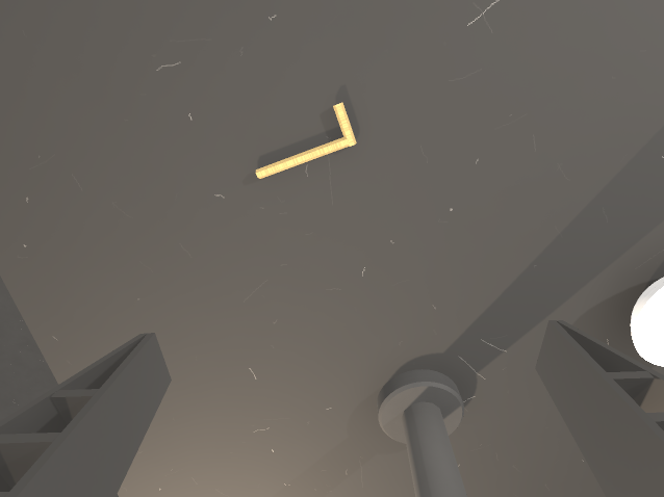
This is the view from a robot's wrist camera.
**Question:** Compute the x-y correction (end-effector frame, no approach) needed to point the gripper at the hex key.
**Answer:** left: 24 mm, then up: 0 mm

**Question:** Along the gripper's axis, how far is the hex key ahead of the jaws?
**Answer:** approximately 214 mm

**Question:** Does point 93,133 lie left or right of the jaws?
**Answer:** left

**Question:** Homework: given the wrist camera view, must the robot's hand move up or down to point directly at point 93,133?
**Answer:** up

